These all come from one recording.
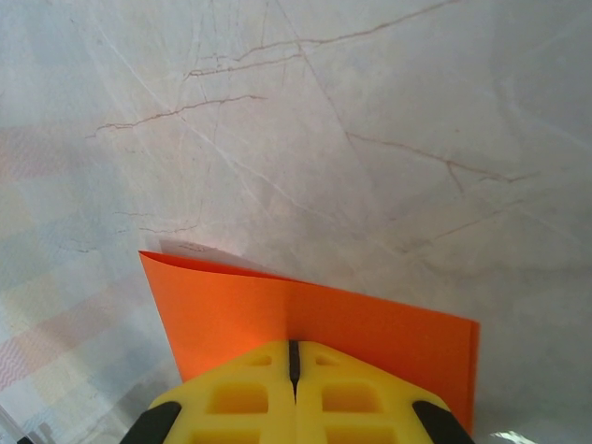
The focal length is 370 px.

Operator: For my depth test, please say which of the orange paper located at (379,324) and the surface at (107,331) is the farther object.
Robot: The surface at (107,331).
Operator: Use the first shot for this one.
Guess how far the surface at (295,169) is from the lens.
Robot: ~7.3 centimetres.
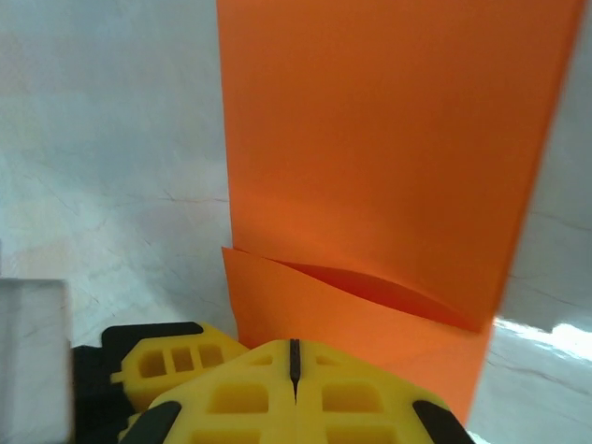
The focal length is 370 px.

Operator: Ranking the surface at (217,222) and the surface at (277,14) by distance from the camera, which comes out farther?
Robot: The surface at (217,222).
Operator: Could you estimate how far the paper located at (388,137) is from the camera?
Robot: ~9.8 centimetres.
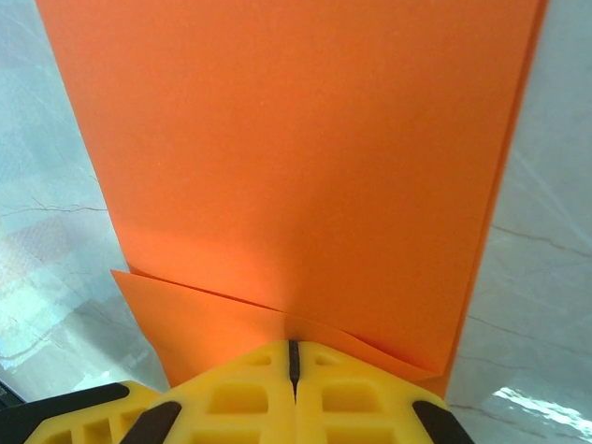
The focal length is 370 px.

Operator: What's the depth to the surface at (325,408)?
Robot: ~7.1 centimetres.
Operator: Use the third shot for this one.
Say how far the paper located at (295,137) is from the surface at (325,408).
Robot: ~5.2 centimetres.
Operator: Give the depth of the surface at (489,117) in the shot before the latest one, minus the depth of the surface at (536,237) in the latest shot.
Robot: 3.0 centimetres.
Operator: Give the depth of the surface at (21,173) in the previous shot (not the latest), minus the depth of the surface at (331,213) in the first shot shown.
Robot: 20.9 centimetres.
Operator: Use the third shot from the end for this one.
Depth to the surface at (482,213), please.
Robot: ~5.7 centimetres.
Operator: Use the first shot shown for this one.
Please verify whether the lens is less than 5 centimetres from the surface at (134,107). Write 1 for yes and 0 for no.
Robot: 0
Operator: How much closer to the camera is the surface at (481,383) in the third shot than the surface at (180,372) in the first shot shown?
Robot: 6.0 centimetres.
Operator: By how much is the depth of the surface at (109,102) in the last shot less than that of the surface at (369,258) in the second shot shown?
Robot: 2.7 centimetres.
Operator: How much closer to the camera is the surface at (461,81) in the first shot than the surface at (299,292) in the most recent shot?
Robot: 3.0 centimetres.
